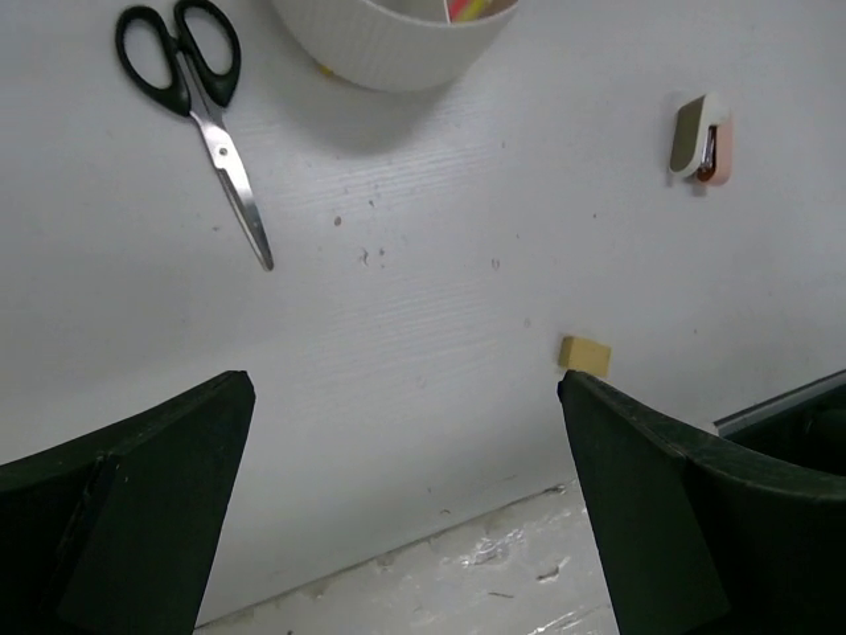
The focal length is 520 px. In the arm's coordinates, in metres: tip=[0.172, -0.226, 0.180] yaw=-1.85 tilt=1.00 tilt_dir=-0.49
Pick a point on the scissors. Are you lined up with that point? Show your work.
Scissors: at (213, 127)
Where the gripper would land, going straight down: (328, 372)
Gap right in the image ≈ -0.068 m
Gap up in the image ≈ 0.140 m
Image right, in the arm's axes = (cos(yaw), sin(yaw)) = (cos(-1.85), sin(-1.85)) = (-0.276, -0.961)
Image up, in the arm's axes = (-sin(yaw), cos(yaw)) = (0.961, -0.276)
Move = gap right × image right + gap up × image up = -0.068 × (-0.276, -0.961) + 0.140 × (0.961, -0.276) = (0.153, 0.027) m
Goal = tip + move = (0.172, -0.226) + (0.153, 0.027) = (0.325, -0.199) m
Length of the move = √(0.153² + 0.027²) = 0.155 m
Lined up (within 0.02 m)? 0.155 ≥ 0.02, so no
